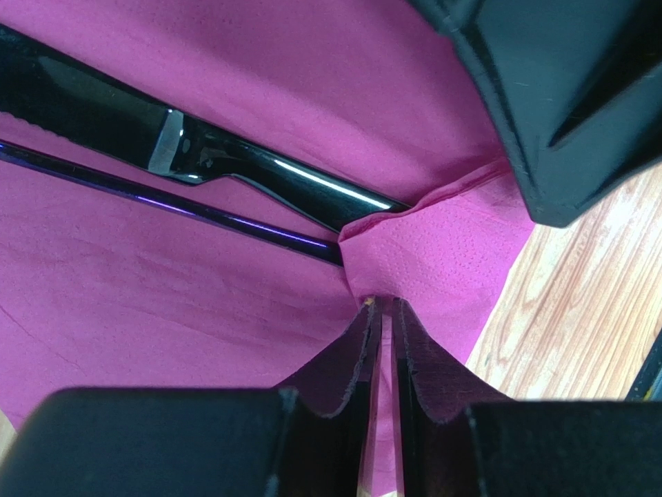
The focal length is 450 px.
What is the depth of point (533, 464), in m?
0.030
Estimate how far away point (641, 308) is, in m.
0.193
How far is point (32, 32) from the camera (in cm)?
10.7
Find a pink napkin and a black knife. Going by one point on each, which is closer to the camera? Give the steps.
Pink napkin: at (104, 292), depth ≈ 12.7 cm
Black knife: at (6, 70), depth ≈ 10.7 cm
Compare the depths: 10.7 < 12.7
Closer to the camera: black knife
